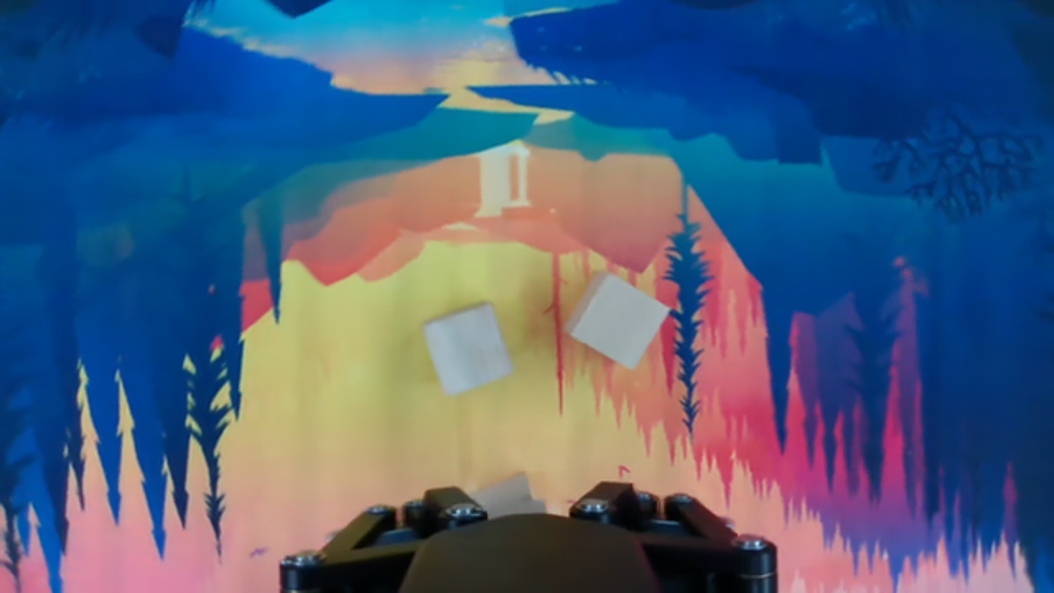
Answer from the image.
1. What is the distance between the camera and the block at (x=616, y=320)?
30.1 centimeters
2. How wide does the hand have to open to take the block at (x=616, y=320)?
3.3 centimeters
